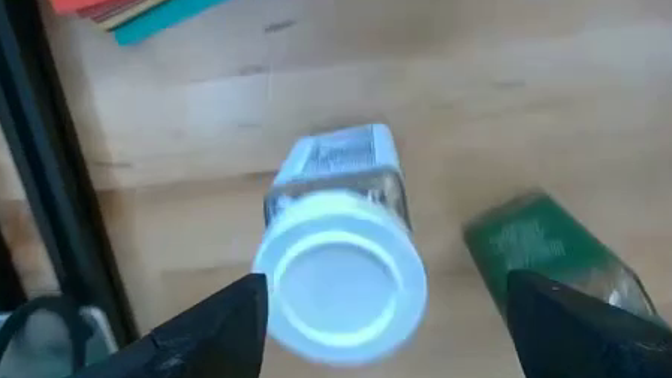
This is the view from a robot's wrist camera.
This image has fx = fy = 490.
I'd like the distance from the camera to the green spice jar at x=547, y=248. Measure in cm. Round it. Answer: Somewhere near 17cm.
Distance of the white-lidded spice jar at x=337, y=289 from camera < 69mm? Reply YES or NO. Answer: NO.
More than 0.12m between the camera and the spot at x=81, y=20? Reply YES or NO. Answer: YES.
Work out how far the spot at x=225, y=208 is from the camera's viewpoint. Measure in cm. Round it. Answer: Approximately 23cm.
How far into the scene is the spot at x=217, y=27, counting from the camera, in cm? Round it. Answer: Estimated at 20cm.
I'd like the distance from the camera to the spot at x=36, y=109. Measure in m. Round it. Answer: About 0.20m.
